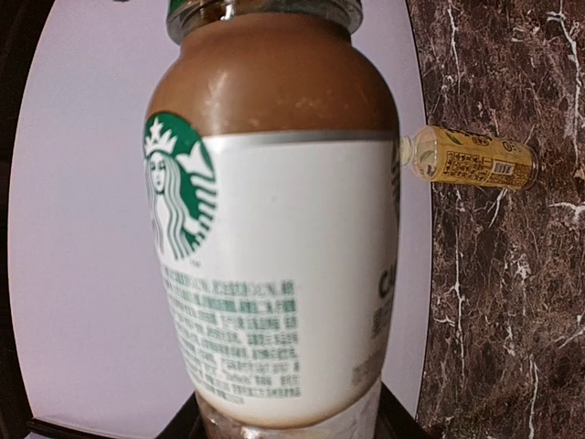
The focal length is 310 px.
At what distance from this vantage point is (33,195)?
0.529m

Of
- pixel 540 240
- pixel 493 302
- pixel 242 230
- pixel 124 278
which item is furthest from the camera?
pixel 124 278

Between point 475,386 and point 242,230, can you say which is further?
point 475,386

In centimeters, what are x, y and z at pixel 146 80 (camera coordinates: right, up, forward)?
(-28.8, 29.1, 56.6)

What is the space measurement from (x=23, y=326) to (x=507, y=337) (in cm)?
93.2

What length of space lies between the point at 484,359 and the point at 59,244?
0.809 m

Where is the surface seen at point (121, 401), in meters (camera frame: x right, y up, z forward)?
(-0.353, -0.388, 0.536)

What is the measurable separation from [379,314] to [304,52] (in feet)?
0.141

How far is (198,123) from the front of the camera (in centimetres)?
3.9

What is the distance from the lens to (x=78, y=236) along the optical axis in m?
0.540

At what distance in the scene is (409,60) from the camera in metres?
0.622

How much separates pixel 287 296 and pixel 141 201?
1.926 ft

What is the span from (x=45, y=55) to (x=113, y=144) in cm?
35.2

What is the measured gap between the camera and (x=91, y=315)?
537 mm

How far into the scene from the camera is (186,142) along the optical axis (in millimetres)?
39

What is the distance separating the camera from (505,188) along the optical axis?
37.2 cm

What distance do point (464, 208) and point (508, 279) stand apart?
0.508ft

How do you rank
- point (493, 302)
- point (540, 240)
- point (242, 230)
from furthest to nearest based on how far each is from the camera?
1. point (493, 302)
2. point (540, 240)
3. point (242, 230)

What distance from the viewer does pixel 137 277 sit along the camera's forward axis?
552 mm

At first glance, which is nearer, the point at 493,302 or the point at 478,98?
the point at 493,302

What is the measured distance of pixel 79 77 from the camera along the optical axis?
0.548m

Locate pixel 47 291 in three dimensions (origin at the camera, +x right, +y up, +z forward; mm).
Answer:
(-509, -151, 526)

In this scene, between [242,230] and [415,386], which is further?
[415,386]
